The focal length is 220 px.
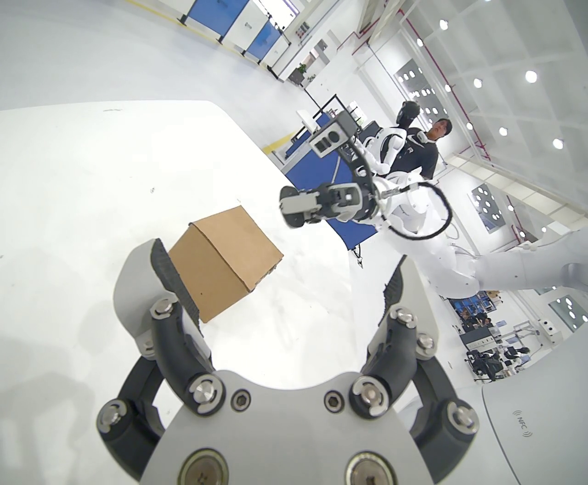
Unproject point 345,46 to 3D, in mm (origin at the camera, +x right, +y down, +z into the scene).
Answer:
(1584, -5404, 5582)

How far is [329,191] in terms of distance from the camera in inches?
11.51

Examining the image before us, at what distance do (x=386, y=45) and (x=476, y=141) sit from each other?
380.5 cm

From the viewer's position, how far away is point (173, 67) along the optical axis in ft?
6.911

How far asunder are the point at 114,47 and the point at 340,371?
99.96 inches

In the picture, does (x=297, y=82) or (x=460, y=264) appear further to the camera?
(x=297, y=82)

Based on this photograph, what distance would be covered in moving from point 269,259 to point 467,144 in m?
8.722

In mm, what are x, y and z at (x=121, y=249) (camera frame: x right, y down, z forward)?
(-161, 1, 210)

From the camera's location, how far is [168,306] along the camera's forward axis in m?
0.074

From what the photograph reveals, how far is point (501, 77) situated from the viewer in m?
4.374

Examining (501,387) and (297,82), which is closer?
(501,387)

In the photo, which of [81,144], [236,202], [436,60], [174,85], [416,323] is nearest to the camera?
[416,323]

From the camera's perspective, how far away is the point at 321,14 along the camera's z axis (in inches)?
186.64

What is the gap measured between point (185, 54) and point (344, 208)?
3.450 m

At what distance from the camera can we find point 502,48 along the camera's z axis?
3900 millimetres

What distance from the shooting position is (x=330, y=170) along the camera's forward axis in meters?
1.126

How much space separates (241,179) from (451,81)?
328.89 inches

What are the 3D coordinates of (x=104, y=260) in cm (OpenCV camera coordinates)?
(-16.5, 1.1, 19.4)

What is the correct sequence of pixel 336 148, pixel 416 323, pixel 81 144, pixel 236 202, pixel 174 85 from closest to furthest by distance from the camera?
pixel 416 323 < pixel 81 144 < pixel 336 148 < pixel 236 202 < pixel 174 85

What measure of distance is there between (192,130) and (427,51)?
26.665 feet

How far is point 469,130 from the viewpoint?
613.8 centimetres

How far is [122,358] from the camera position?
0.165m

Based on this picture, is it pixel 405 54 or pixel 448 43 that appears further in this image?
pixel 405 54
